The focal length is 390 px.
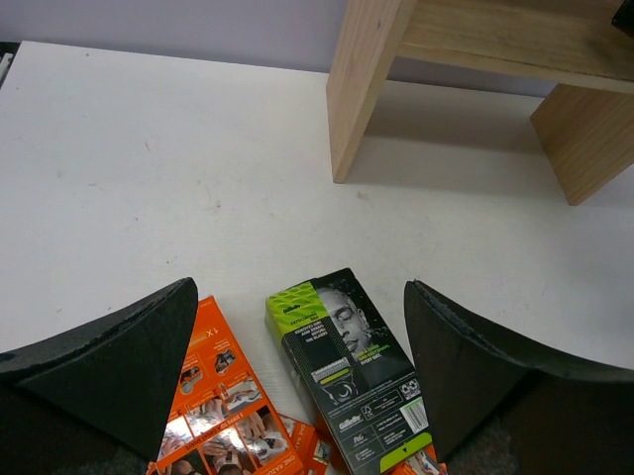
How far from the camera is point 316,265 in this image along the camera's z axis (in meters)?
0.469

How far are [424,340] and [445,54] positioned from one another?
34.1 centimetres

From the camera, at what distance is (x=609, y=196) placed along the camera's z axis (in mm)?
639

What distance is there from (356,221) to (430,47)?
0.223 metres

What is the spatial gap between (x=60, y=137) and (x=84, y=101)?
0.070 metres

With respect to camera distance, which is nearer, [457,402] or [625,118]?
[457,402]

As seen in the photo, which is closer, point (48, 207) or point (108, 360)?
point (108, 360)

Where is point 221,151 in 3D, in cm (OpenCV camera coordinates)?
(-12.7, -12.3, 53.0)

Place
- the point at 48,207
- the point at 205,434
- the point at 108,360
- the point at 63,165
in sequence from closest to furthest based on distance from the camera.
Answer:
the point at 108,360, the point at 205,434, the point at 48,207, the point at 63,165

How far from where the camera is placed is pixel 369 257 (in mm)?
489

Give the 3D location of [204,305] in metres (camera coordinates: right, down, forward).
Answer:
(-0.105, 0.060, 0.371)

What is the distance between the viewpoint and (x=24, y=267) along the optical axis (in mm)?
402

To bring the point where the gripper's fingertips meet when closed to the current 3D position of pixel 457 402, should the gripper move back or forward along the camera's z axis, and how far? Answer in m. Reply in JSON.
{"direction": "back", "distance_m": 0.053}

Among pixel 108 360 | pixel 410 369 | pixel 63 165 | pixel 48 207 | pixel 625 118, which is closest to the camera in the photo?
pixel 108 360

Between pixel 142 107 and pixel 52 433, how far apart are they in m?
0.561

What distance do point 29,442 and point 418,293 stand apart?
10.8 cm

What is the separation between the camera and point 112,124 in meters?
0.519

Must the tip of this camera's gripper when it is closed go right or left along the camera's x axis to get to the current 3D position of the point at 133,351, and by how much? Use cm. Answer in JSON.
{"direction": "left", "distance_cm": 4.0}

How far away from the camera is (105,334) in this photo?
89mm

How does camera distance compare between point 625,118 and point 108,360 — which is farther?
point 625,118

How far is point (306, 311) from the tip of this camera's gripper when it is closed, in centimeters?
23.1

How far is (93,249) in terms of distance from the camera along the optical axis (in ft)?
1.396

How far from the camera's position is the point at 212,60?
625 millimetres

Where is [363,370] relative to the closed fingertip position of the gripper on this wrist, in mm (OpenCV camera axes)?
(48, 97, 196)

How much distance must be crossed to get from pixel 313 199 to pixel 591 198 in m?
0.469

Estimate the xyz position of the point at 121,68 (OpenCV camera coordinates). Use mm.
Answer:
(-288, -258, 574)

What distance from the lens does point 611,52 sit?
43.2cm
